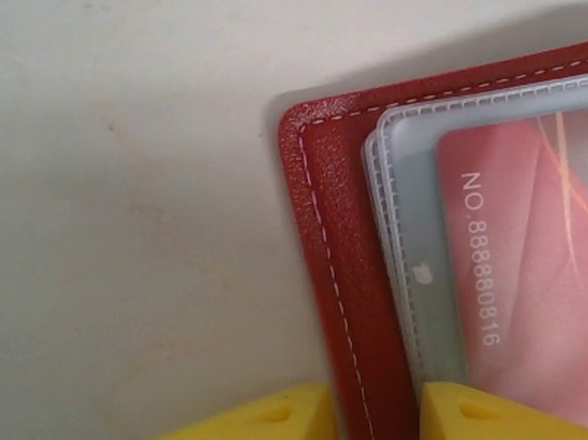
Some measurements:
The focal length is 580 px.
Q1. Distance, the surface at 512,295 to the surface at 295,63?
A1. About 48 millimetres apart.

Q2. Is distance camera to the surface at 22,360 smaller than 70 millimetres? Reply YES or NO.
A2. NO

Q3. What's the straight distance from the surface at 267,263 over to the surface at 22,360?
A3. Somewhere around 36 millimetres.

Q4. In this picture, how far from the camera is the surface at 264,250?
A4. It's 91 millimetres away.

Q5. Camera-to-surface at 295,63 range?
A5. 88 millimetres.

